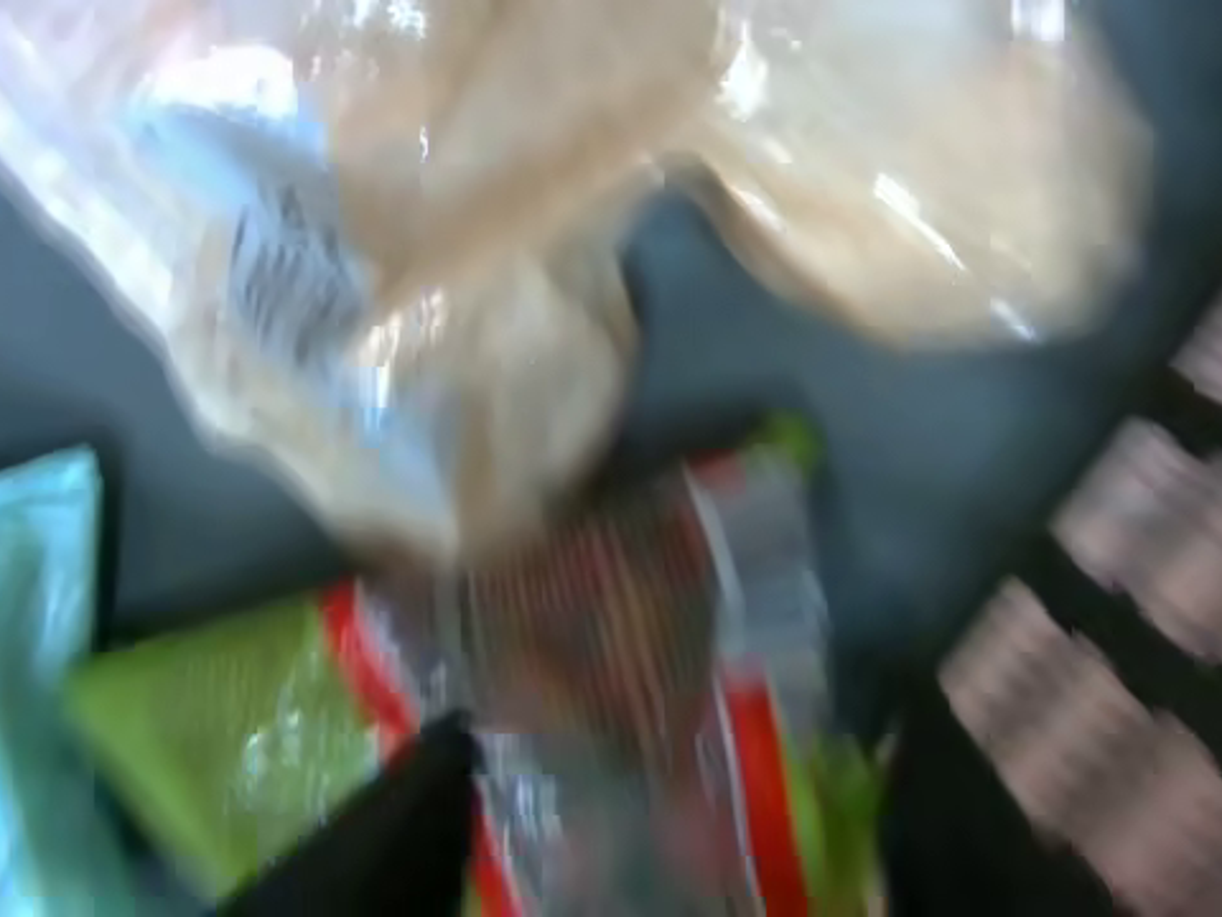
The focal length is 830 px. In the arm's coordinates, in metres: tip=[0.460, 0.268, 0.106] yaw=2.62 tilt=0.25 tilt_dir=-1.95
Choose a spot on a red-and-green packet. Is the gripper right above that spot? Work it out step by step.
Red-and-green packet: at (703, 640)
Where the gripper would land: (673, 578)
Offset right in the picture ≈ 0.006 m
Offset up in the picture ≈ -0.010 m
Picture right, in the arm's axes = (cos(yaw), sin(yaw)) = (cos(2.62), sin(2.62)) = (-0.867, 0.498)
Picture up, in the arm's axes = (-sin(yaw), cos(yaw)) = (-0.498, -0.867)
Move = offset right · picture right + offset up · picture up = 0.006 · (-0.867, 0.498) + (-0.010) · (-0.498, -0.867) = (0.000, 0.012) m
New position = tip + move = (0.460, 0.268) + (0.000, 0.012) = (0.460, 0.280) m
Length of the move = √(0.000² + 0.012²) = 0.012 m
Lined up (within 0.02 m)? 0.012 < 0.02, so yes
